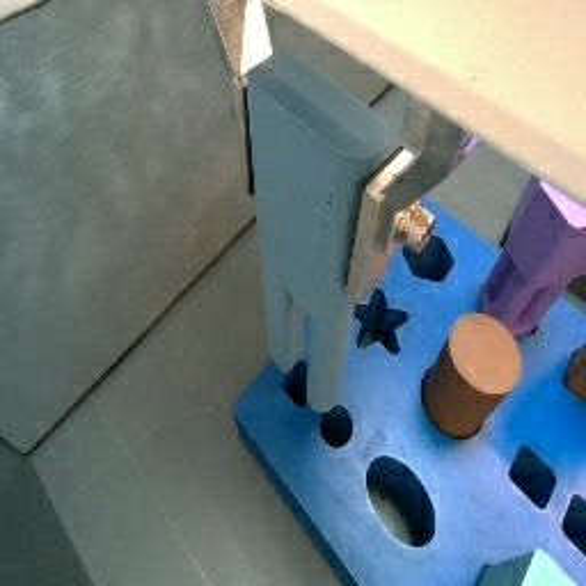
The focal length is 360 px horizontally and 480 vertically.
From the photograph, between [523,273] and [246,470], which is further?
[246,470]

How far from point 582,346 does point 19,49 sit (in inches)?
17.67

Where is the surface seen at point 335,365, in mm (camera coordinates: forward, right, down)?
(193, 26, 28)

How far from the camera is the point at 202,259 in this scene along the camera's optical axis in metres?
0.357

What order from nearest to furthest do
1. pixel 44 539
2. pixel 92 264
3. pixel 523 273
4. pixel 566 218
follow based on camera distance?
pixel 566 218
pixel 523 273
pixel 44 539
pixel 92 264

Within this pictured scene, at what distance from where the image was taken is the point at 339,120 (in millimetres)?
112

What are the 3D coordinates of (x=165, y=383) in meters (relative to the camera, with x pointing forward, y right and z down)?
(0.311, -0.104, 0.057)

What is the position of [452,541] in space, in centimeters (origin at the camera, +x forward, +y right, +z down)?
(20.6, 9.6, 10.7)

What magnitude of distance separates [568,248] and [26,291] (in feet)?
1.200

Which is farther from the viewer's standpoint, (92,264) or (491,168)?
(491,168)

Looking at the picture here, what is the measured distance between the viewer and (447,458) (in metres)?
0.227

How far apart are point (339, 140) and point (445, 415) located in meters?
0.172

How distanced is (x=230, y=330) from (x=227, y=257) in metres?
0.068

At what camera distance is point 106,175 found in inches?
12.16

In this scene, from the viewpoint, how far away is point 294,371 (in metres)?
0.265

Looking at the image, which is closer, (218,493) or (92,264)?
(218,493)

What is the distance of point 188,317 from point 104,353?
7.6cm

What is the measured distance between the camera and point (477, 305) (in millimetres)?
279

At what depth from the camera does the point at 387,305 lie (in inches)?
11.04

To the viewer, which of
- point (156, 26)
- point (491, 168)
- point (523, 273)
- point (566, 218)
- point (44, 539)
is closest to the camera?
point (566, 218)

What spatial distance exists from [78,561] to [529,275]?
327 millimetres

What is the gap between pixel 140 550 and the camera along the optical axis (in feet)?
0.829

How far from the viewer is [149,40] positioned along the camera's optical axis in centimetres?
32.6
